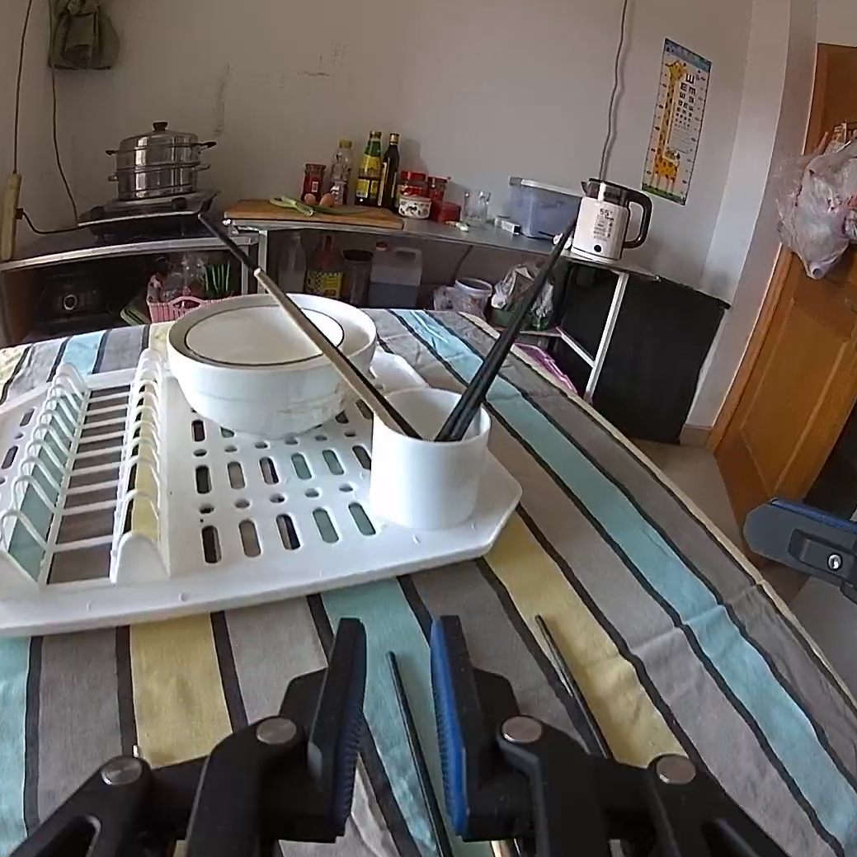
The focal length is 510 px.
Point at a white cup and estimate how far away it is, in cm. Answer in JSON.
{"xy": [423, 482], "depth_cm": 28.0}
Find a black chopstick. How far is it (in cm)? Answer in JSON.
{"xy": [482, 374], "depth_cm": 30.0}
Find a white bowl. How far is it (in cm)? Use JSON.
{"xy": [248, 371], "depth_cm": 29.2}
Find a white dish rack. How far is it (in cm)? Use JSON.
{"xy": [97, 505], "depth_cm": 28.7}
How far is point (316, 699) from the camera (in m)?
0.092
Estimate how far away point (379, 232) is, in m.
1.089
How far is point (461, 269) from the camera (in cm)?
162.5
